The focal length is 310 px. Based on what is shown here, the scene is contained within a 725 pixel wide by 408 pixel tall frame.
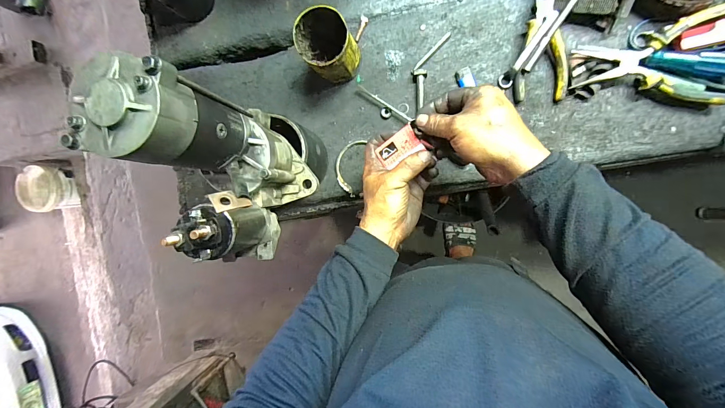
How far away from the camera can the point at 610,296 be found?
0.27 m

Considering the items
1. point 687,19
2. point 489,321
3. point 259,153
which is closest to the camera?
point 489,321

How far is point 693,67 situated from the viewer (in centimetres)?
41.3

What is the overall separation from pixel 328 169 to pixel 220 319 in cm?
109.6

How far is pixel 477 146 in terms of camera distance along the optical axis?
311 mm

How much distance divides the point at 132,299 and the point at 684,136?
2.00 m

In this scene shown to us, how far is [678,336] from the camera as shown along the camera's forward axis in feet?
0.78

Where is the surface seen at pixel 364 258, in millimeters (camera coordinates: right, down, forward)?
(2, 65, 374)

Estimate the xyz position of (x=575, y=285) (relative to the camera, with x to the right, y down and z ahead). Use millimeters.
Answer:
(201, 77, 297)

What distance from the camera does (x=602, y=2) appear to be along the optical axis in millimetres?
418

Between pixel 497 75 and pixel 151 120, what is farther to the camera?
pixel 497 75

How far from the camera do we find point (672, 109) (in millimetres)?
442

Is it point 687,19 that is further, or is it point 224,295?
point 224,295

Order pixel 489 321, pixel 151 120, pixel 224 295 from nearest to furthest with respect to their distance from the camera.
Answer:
pixel 151 120 → pixel 489 321 → pixel 224 295

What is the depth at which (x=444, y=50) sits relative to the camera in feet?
1.60

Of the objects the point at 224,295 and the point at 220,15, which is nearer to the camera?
the point at 220,15

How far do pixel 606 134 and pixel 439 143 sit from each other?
28.5cm

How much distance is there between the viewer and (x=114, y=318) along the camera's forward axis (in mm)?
1521

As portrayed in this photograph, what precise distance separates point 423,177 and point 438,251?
838 mm

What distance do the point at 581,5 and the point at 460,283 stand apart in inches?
16.34

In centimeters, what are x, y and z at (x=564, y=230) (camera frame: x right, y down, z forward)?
(18.2, 2.4, 28.2)

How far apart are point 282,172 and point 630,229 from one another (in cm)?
34.6

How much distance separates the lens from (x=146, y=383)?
4.018ft
